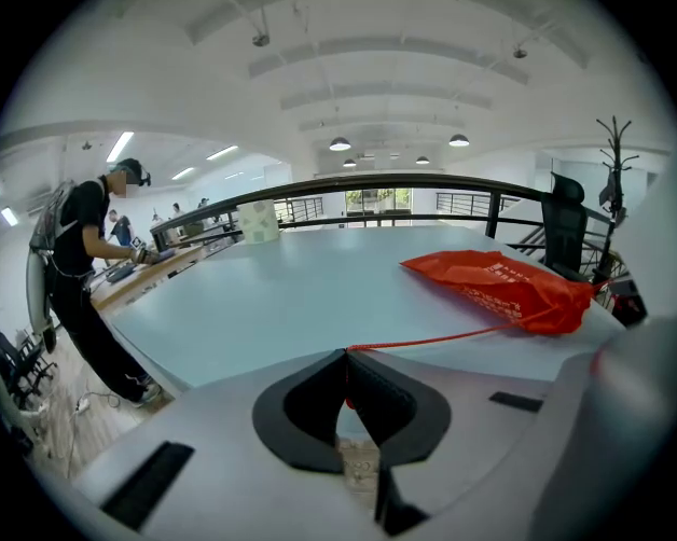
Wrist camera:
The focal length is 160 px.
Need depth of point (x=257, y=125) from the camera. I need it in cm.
247.4 cm.
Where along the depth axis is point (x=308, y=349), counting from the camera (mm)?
176 mm.
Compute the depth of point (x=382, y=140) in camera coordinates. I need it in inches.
178.6 in.
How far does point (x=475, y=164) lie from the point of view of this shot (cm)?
336.9 cm.
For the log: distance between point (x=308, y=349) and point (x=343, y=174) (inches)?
273.4 in.
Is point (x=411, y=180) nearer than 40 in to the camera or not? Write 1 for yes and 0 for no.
1
